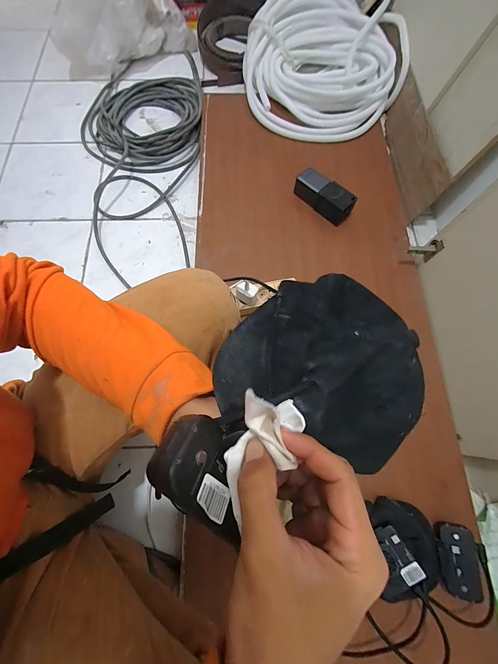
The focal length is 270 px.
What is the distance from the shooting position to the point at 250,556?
138mm

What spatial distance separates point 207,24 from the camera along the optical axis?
1.04 m

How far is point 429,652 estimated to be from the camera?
43.0 cm

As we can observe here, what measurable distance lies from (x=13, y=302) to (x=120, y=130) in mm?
874

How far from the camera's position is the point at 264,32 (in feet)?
2.82

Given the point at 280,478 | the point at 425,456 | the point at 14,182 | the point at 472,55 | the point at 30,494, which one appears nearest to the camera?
the point at 280,478

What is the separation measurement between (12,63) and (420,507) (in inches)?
73.00

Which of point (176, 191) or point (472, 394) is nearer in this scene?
point (472, 394)

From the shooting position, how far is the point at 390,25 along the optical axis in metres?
0.87

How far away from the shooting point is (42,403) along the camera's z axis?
0.33m

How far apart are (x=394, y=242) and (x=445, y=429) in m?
0.45

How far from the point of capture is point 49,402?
32.2 cm

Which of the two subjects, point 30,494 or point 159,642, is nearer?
point 159,642

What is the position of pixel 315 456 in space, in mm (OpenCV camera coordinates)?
(39, 75, 165)

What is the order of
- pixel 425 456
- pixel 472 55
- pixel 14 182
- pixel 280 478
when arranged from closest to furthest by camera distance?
1. pixel 280 478
2. pixel 425 456
3. pixel 472 55
4. pixel 14 182

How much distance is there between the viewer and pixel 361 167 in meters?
0.77

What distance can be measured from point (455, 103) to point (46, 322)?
0.96 m

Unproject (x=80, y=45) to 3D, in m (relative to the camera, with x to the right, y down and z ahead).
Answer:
(-0.583, -0.984, 0.928)

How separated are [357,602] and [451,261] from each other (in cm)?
69.0

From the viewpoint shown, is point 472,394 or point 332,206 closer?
point 472,394

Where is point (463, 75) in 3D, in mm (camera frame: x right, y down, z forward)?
(490, -589, 662)

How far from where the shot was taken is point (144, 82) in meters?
0.94

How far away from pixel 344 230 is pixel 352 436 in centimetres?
63.8
